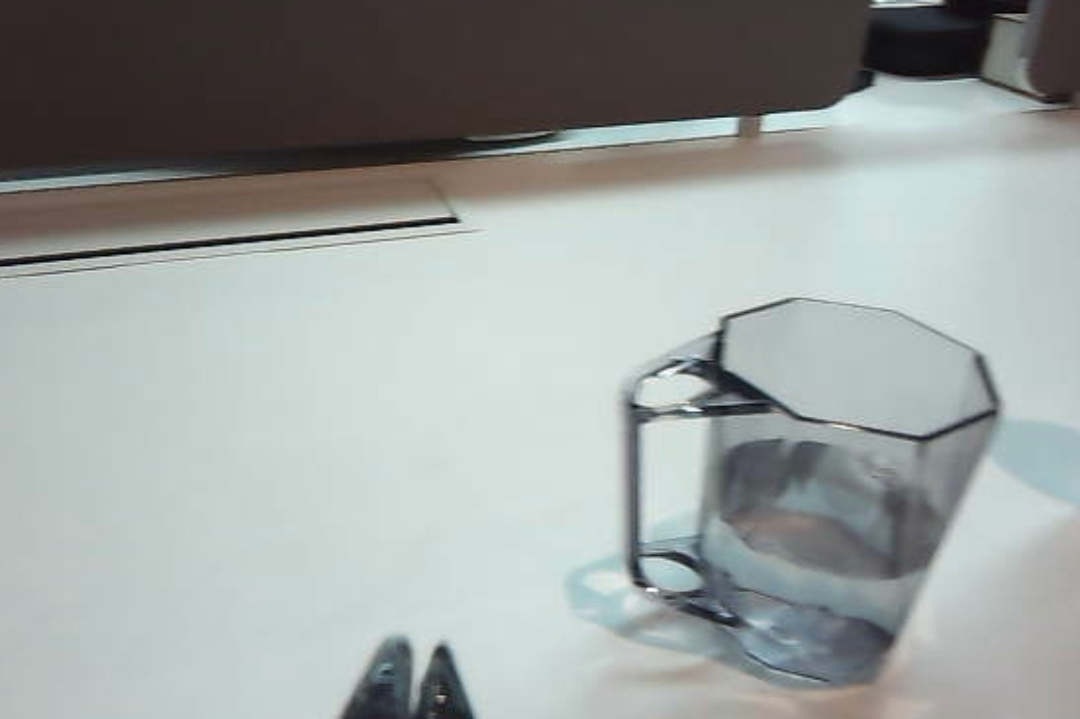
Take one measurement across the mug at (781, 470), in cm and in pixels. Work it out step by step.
Physical span: about 11.5 cm
Opposite edges: (712, 620), (859, 306)
Span in pixels = sqrt((859 - 712)^2 + (620 - 306)^2) = 347 px
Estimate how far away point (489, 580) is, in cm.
32.8
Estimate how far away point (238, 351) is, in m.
0.470
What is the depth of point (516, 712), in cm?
27.9
